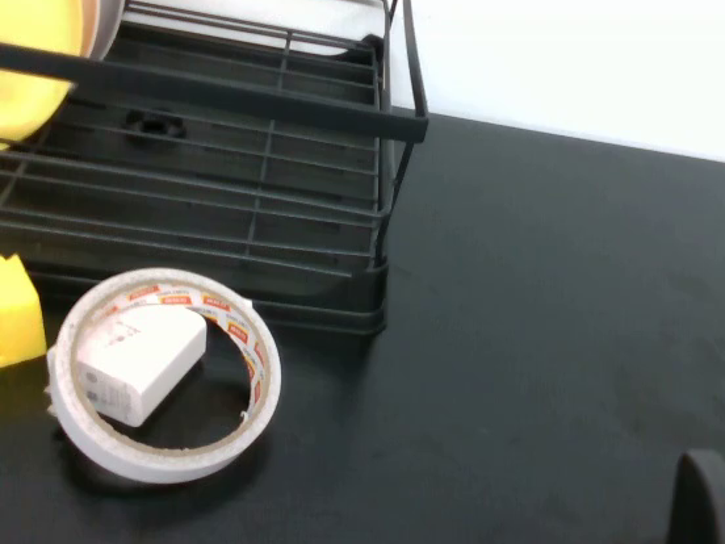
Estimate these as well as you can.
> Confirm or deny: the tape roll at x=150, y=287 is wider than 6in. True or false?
false
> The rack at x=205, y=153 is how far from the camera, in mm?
around 524mm
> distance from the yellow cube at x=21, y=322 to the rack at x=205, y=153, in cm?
around 19.9cm
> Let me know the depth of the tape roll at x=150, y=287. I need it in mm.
around 372mm
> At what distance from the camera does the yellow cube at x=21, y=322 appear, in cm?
around 36.0cm
